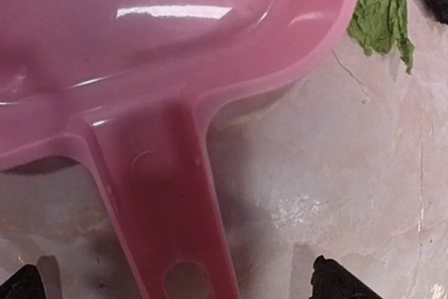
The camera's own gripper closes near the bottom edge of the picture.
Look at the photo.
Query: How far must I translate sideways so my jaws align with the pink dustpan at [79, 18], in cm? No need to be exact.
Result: 3 centimeters left
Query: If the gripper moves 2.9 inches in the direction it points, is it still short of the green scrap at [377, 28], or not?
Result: nope
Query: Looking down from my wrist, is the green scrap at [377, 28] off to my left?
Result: nope
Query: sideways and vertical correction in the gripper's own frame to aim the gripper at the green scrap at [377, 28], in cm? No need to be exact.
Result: 8 centimeters right / 7 centimeters up
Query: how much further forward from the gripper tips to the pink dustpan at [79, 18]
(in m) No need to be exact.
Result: 0.04 meters
